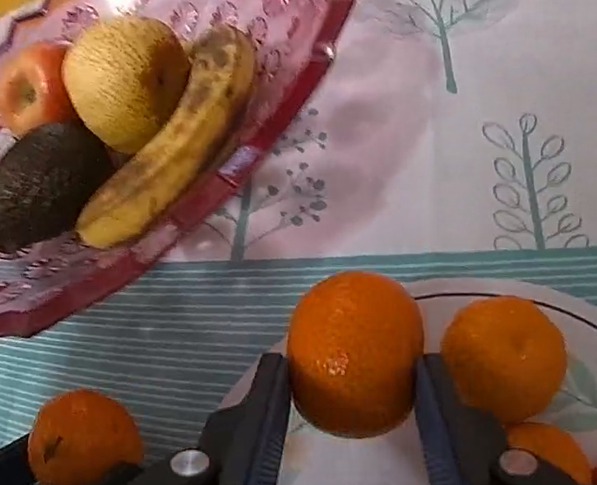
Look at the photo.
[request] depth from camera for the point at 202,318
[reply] 212 mm
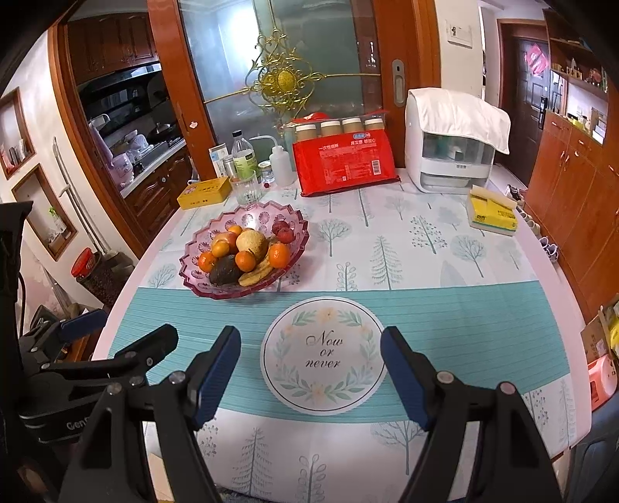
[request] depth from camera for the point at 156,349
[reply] 113 mm
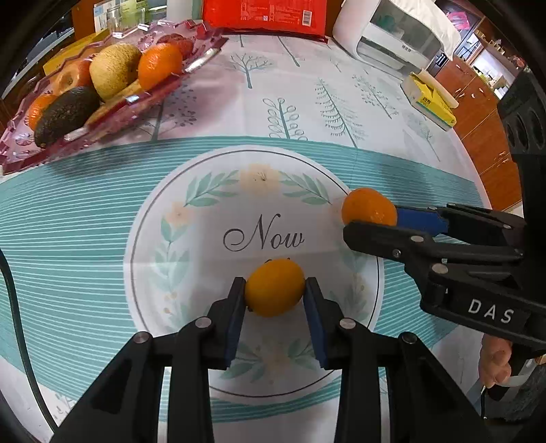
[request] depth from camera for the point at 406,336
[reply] 63 mm
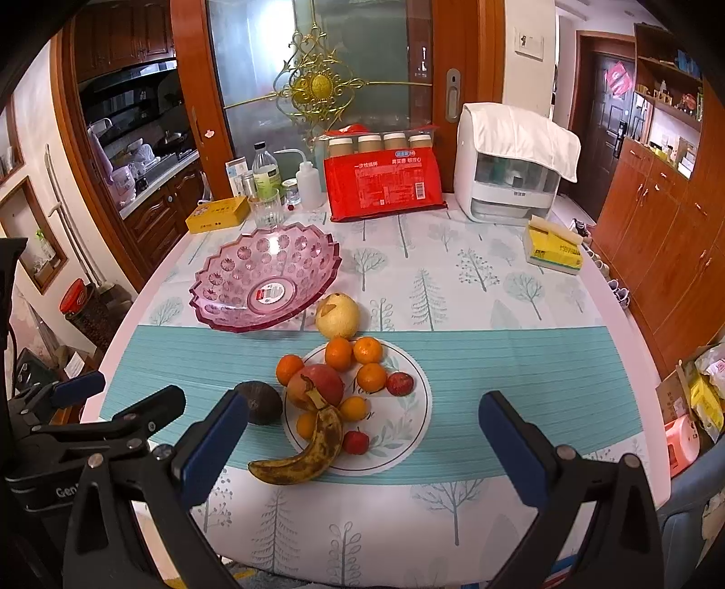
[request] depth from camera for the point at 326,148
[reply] 566 mm
